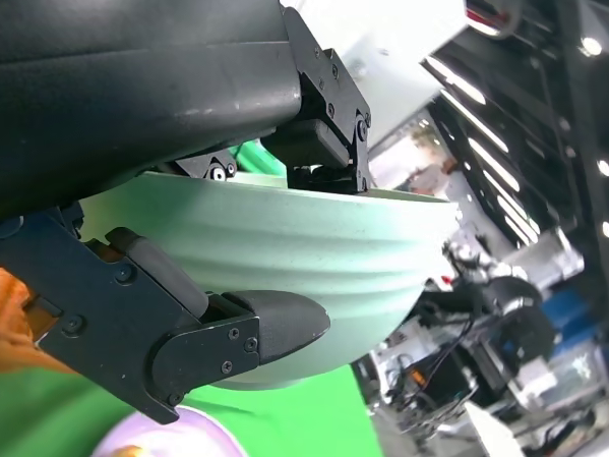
Depth to the point at (359, 70), please.
[1] 4.7 ft
[2] 2.4 ft
[1] 4.7 ft
Depth to the point at (370, 286), please.
[1] 0.3 ft
[2] 0.5 ft
[2] 0.5 ft
Depth to the point at (235, 1), please.
[1] 0.3 ft
[2] 0.2 ft
[1] 0.3 ft
Depth to the point at (404, 100), please.
[1] 8.6 ft
[2] 4.3 ft
[3] 6.1 ft
[2] 4.3 ft
Depth to the point at (454, 68), please.
[1] 19.1 ft
[2] 9.9 ft
[1] 19.1 ft
Depth to the point at (493, 125), please.
[1] 18.5 ft
[2] 8.9 ft
[1] 18.5 ft
